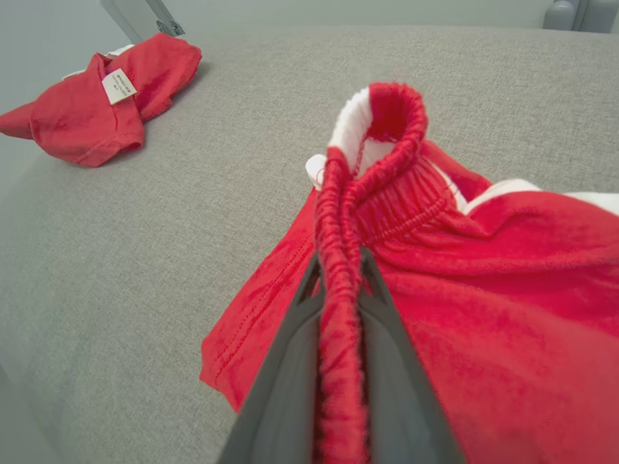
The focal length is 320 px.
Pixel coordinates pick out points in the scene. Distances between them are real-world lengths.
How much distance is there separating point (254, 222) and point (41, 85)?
0.839 meters

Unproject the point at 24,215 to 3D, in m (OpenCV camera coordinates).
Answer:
(-0.312, -0.018, 0.354)

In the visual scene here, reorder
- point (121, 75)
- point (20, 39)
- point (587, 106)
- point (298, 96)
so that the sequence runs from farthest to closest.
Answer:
1. point (20, 39)
2. point (121, 75)
3. point (298, 96)
4. point (587, 106)

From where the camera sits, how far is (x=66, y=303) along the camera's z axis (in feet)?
0.861

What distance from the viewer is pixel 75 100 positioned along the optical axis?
321mm

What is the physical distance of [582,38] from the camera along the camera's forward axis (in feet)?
0.736

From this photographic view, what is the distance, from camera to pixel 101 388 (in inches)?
8.42

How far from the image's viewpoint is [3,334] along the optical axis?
28.6cm

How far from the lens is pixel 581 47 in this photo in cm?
22.1

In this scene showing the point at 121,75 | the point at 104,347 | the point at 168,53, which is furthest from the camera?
the point at 168,53

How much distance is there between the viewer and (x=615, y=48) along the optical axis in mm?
210

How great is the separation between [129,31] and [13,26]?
253 millimetres

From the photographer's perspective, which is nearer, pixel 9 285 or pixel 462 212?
pixel 462 212

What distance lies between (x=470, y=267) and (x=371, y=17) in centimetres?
62.8

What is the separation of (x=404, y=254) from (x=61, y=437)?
258 mm

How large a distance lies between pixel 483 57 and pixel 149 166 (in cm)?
30.9

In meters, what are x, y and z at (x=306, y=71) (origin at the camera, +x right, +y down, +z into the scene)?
(-0.002, -0.157, 0.307)

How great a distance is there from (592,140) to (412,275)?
150 mm

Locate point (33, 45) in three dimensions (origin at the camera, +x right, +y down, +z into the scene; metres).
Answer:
(-0.611, -0.414, 0.701)

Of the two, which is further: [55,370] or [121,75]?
[121,75]

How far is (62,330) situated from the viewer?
252mm

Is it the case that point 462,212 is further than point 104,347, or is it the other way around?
point 104,347

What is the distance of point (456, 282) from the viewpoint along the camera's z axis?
0.129m
